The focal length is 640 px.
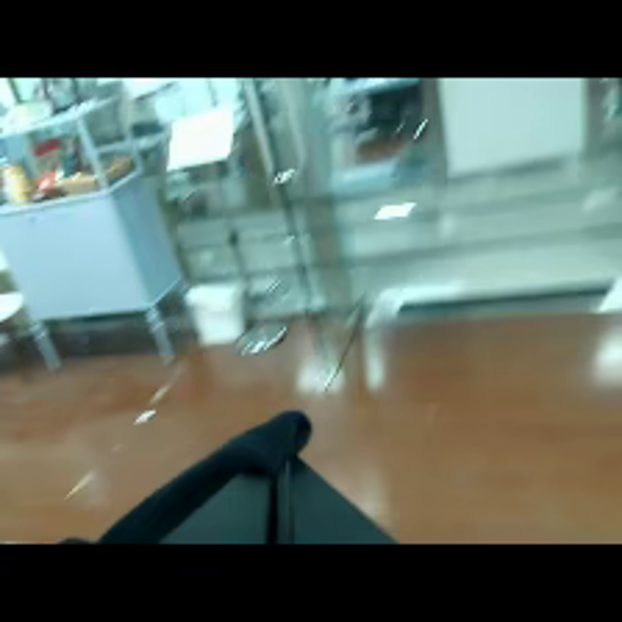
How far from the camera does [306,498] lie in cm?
16.0

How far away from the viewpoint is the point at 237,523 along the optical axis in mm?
141

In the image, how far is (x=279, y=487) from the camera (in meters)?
0.17

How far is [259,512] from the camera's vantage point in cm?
15.1

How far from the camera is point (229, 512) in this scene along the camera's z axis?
14.7 cm

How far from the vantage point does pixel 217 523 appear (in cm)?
14.0

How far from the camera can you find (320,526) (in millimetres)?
140
